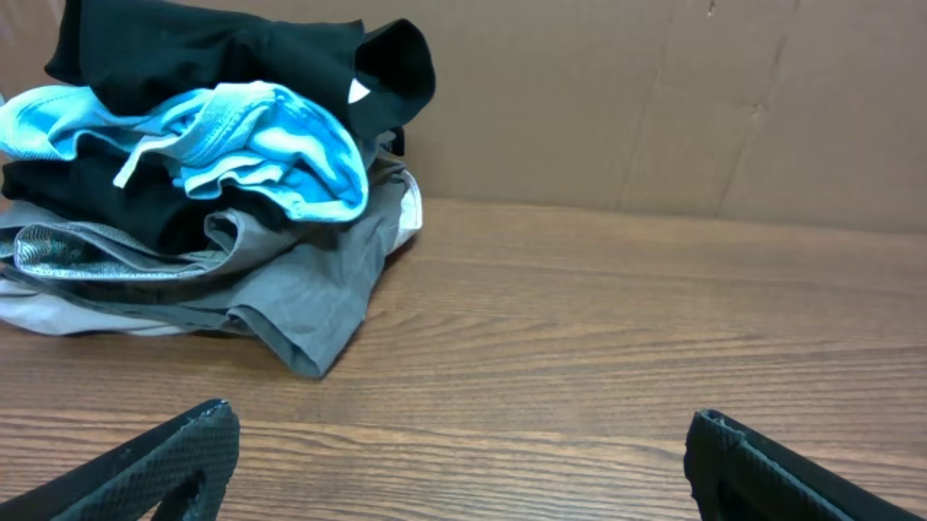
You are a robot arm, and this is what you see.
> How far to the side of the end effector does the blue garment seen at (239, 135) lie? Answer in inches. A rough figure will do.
5 in to the left
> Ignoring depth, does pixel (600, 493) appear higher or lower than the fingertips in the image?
lower
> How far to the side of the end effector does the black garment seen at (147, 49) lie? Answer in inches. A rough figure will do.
7 in to the left
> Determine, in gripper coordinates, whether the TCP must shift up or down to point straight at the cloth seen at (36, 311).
down
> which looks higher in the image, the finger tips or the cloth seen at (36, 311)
the cloth seen at (36, 311)
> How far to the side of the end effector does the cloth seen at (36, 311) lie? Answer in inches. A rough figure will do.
12 in to the left
